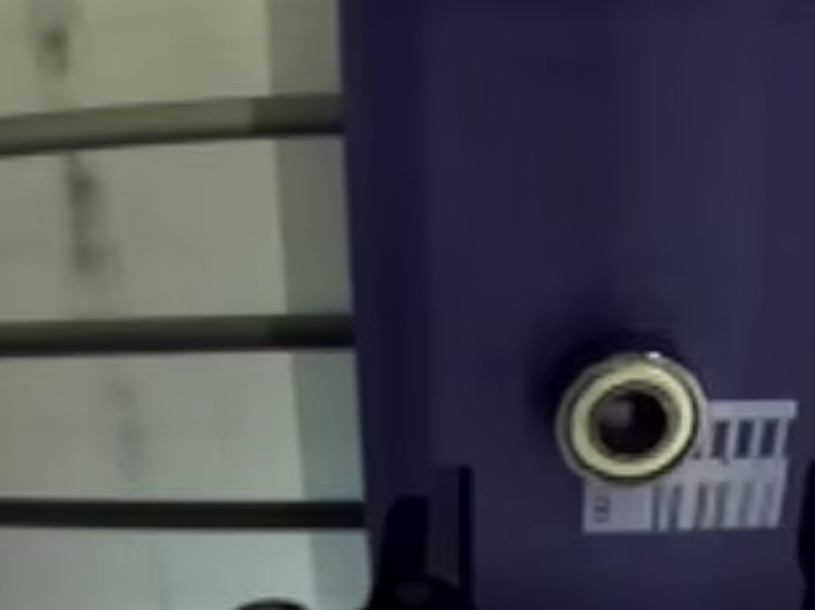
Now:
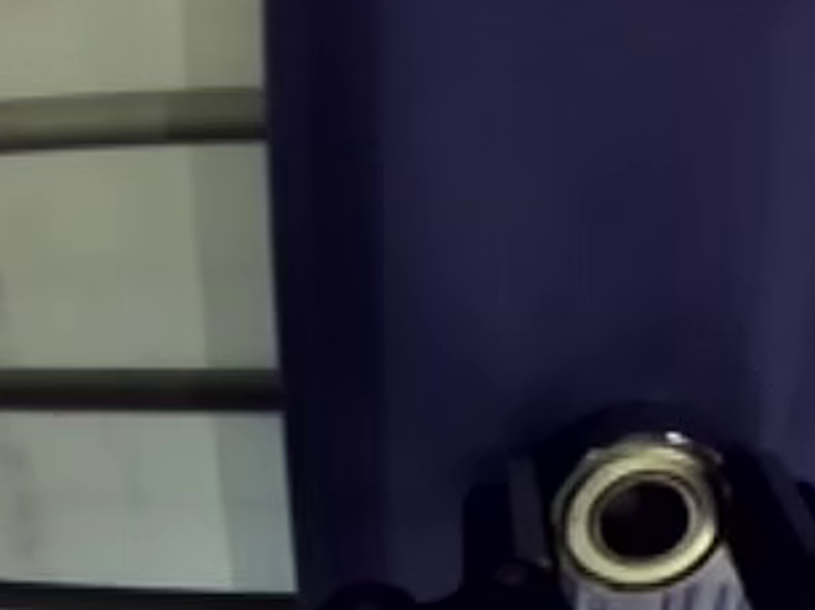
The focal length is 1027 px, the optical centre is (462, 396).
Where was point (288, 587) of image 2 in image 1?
[357, 495]
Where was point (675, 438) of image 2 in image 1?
[654, 356]
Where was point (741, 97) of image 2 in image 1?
[698, 92]
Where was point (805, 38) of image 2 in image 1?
[747, 45]
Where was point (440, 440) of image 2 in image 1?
[473, 366]
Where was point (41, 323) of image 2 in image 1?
[151, 282]
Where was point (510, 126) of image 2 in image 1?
[521, 120]
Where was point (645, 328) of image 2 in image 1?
[631, 274]
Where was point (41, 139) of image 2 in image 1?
[151, 136]
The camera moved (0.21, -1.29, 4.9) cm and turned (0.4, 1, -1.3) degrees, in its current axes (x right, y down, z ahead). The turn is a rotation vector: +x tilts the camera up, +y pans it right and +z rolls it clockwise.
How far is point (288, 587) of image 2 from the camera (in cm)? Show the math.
In image 1: (357, 495)
Lens distortion: small
With the camera's turn undone = (357, 495) rotated by (-0.4, -1, 1.3) degrees = (336, 500)
Disparity in y = 500 − 587 = -87 px
Pixels from centre = 500 − 396 = 104 px
Depth = (focal length × move down − pixels from centre × move ahead) / disparity = (1027 × (-1.29) − 104 × 4.9) / (-87) = (-1324.83 − 509.6) / (-87) = -1834.43 / (-87) = 21.1 cm
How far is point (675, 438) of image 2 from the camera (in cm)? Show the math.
In image 1: (654, 356)
Lens distortion: small
With the camera's turn undone = (654, 356) rotated by (-0.4, -1, 1.3) degrees = (636, 367)
Disparity in y = 367 − 438 = -71 px
Pixels from centre = 367 − 396 = -29 px
Depth = (focal length × move down − pixels from centre × move ahead) / disparity = (1027 × (-1.29) − (-29) × 4.9) / (-71) = (-1324.83 − (-142.1)) / (-71) = -1182.73 / (-71) = 16.7 cm
